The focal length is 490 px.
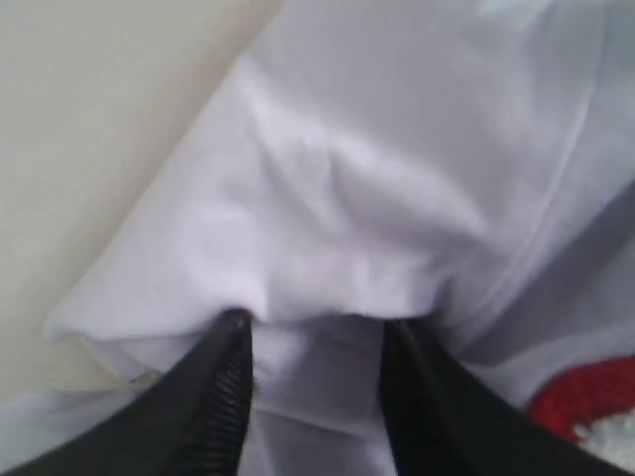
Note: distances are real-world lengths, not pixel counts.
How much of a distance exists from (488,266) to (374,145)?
4.1cm

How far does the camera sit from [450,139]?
117 mm

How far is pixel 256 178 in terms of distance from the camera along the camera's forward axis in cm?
12.4

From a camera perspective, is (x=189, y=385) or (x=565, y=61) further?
(x=565, y=61)

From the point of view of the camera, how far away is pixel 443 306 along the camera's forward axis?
0.124m

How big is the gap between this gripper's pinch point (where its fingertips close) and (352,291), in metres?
0.016

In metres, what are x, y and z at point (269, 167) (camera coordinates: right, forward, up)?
(-0.012, 0.123, 0.012)

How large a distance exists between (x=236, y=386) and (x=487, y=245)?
68 mm

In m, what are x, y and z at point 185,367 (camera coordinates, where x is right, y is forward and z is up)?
(-0.023, 0.088, -0.027)

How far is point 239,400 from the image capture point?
11.3 centimetres

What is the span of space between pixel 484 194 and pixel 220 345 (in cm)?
7.0

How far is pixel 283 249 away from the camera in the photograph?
0.418ft

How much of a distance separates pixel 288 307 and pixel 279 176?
3.5cm

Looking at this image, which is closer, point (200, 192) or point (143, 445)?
point (143, 445)

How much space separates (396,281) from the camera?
0.125 m

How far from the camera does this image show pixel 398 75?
0.119 metres

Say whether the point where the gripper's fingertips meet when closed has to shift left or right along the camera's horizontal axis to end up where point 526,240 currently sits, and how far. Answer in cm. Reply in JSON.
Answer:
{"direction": "right", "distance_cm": 4.9}

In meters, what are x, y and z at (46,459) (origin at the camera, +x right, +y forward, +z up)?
(-0.033, 0.061, -0.030)

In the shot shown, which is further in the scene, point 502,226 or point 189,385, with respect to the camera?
point 502,226

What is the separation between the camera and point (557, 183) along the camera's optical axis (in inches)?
4.55

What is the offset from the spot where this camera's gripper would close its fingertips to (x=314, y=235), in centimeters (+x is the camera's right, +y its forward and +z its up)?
(-0.2, 0.6, 2.7)

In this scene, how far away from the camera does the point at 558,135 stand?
4.51 inches

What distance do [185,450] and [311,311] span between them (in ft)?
0.192
